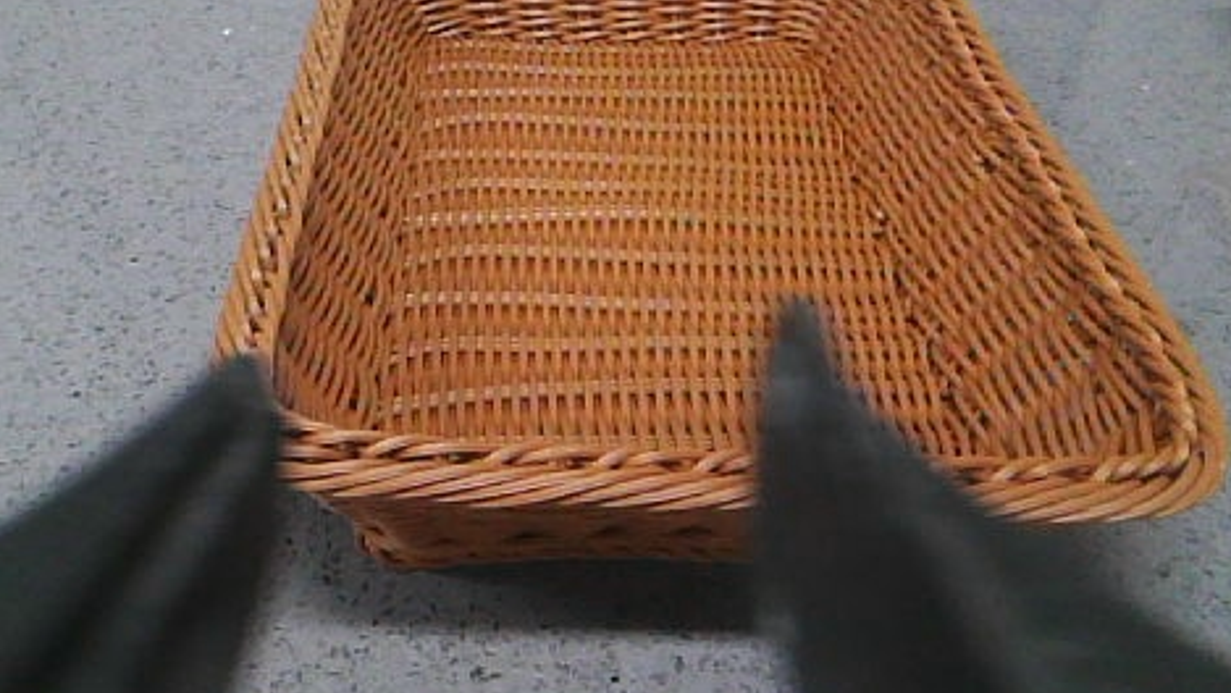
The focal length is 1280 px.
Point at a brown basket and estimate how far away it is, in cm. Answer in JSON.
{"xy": [591, 127], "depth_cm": 50.6}
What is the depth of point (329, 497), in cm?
28.0
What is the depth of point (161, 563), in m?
0.087
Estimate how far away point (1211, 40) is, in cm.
62.3
